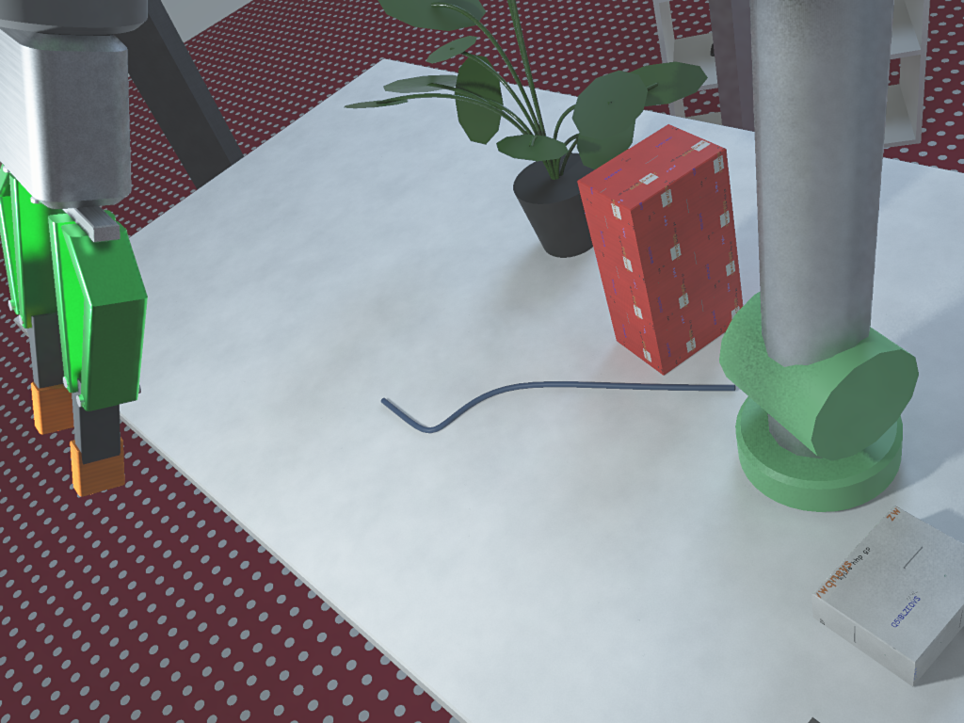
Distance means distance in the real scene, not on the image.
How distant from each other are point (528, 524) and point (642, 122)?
0.58 metres

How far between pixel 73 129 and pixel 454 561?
474 mm

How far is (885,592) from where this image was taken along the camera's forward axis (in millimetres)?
551

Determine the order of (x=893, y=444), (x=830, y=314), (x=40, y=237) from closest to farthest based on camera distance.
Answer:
(x=40, y=237) < (x=830, y=314) < (x=893, y=444)

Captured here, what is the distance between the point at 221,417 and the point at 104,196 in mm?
607

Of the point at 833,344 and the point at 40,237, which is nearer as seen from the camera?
the point at 40,237

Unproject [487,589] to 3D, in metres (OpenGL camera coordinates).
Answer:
(0.004, -0.172, -0.668)

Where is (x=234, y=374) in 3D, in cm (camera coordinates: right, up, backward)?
(-26.3, -1.4, -94.4)

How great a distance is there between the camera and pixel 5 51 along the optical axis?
0.982ft

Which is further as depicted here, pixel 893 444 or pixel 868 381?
pixel 893 444

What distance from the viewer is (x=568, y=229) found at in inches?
35.13

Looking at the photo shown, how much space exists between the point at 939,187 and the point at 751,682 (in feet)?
1.75

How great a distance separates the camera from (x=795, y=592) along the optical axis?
1.966 ft

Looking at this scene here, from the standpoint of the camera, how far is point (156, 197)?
346.1 centimetres

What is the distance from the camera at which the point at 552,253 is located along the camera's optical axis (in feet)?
3.06

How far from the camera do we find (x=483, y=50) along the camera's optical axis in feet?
11.73

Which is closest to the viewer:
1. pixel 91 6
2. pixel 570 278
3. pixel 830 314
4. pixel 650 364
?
pixel 91 6

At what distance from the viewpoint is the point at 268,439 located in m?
0.86

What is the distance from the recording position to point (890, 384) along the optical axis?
0.57m

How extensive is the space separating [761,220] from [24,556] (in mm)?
2228

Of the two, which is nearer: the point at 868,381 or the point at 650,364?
the point at 868,381

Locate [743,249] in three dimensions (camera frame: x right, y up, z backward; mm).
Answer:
(253, 109, -859)

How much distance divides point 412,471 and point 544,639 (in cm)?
20.7
